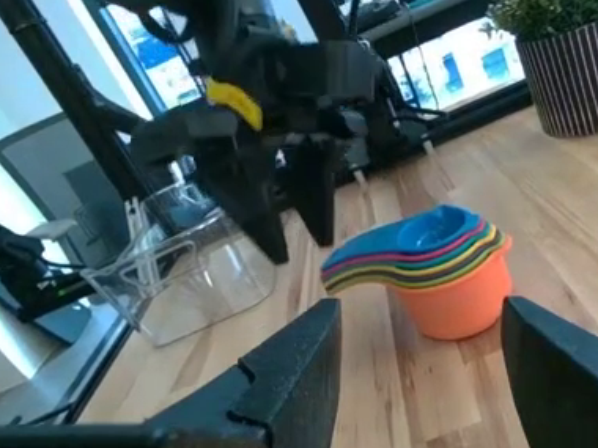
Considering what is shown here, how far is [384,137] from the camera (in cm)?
73.0

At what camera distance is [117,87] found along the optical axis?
358.7 cm

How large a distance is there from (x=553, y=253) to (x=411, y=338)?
0.131 metres

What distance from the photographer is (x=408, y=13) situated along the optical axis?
43.34 inches

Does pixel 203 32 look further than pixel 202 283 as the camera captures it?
No

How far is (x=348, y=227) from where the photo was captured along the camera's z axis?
0.613 meters

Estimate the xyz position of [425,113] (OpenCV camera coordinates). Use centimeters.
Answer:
(19.8, -17.2, 77.9)

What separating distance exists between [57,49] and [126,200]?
0.704ft

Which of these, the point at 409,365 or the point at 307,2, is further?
the point at 307,2

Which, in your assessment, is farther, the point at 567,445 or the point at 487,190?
the point at 487,190

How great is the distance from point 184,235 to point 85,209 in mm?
1809

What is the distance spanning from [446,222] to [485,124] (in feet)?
1.341

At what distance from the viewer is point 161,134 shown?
283 mm

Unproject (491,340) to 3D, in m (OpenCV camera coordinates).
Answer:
(0.130, 0.079, 0.328)

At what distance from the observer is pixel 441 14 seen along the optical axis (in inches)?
42.51

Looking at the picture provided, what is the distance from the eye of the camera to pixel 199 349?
20.59 inches

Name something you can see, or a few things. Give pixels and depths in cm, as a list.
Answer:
- measuring cups (441, 268): 32.5 cm

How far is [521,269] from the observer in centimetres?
37.8
